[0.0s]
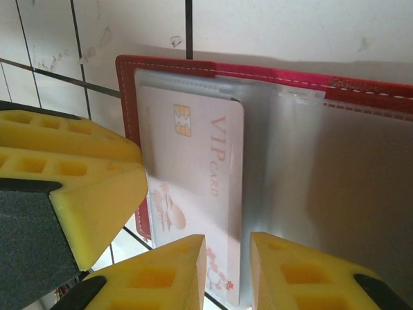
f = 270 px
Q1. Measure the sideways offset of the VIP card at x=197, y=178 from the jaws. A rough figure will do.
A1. 1 centimeter to the left

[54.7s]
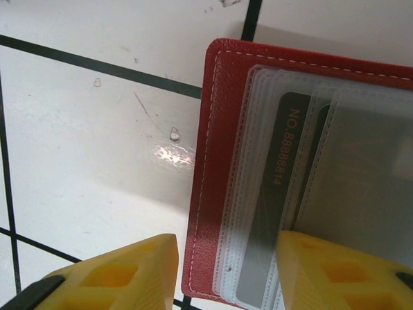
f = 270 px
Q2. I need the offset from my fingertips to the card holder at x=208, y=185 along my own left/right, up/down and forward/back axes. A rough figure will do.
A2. 1 centimeter to the left, 2 centimeters up, 1 centimeter forward

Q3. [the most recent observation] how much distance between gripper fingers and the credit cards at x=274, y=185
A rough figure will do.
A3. 3 centimeters

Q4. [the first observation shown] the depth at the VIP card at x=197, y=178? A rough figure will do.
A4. 10 centimeters

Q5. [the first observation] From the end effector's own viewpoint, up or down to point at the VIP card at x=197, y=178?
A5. up

